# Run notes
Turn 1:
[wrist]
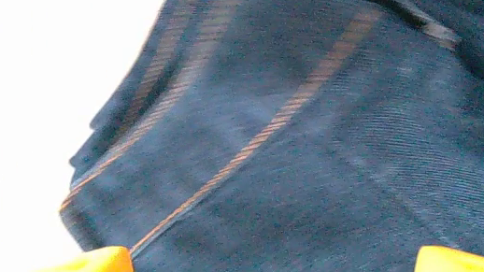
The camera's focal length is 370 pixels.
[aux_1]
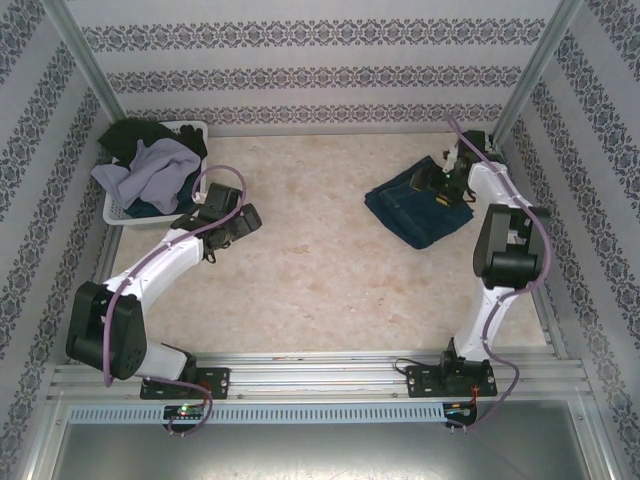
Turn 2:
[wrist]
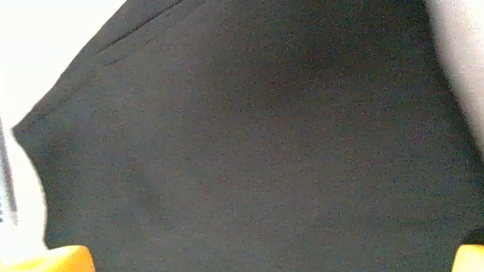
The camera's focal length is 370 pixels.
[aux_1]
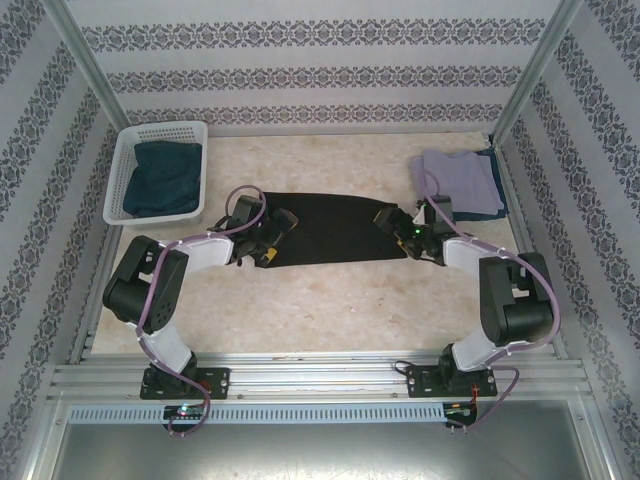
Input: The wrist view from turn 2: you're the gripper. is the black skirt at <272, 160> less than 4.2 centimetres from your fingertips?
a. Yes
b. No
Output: b
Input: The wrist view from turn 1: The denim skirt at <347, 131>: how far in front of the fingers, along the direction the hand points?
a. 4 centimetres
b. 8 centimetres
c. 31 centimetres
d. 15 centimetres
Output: b
